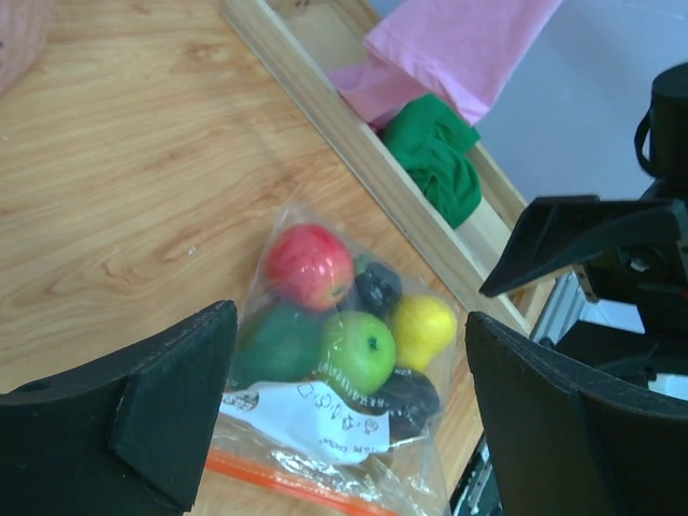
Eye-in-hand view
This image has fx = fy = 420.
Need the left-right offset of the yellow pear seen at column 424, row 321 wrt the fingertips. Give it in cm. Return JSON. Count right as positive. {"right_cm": 7}
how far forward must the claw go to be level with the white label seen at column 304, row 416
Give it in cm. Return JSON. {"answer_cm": 2}
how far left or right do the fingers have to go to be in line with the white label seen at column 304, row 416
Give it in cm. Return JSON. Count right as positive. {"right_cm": -3}
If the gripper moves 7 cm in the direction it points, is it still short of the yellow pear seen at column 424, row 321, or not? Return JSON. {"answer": true}
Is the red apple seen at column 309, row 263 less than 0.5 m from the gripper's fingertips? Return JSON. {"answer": true}
